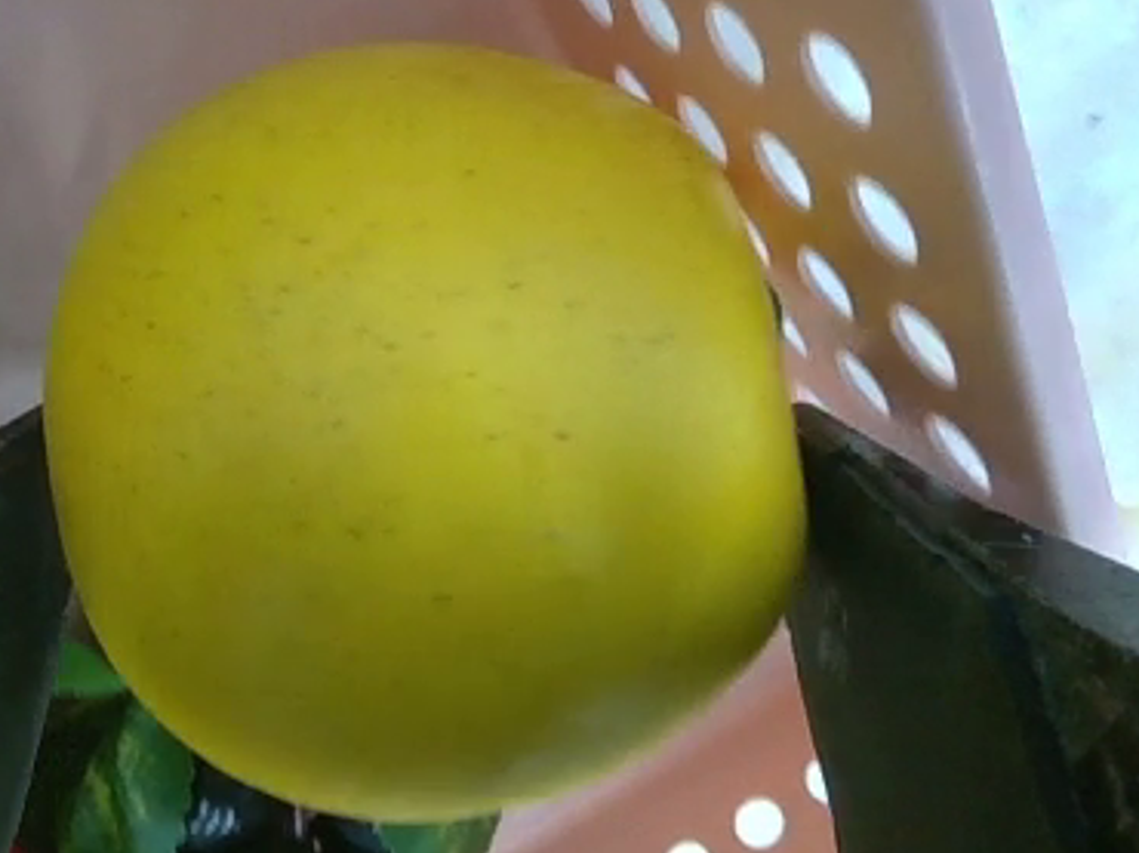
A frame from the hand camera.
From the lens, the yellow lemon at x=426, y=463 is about 4 inches away.
